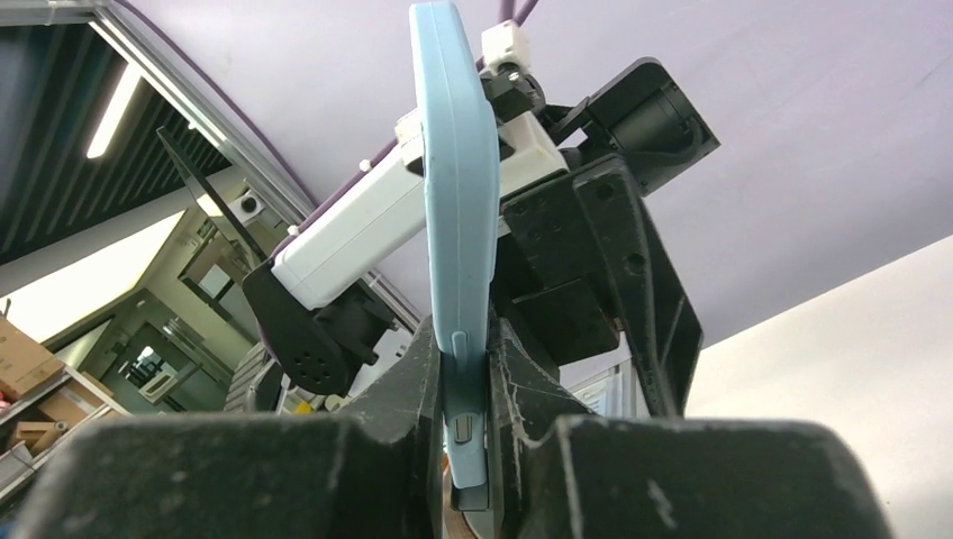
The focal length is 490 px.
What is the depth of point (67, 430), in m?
2.73
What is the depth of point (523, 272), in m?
0.26
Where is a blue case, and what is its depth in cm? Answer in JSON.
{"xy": [455, 191], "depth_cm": 8.8}
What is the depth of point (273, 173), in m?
0.75
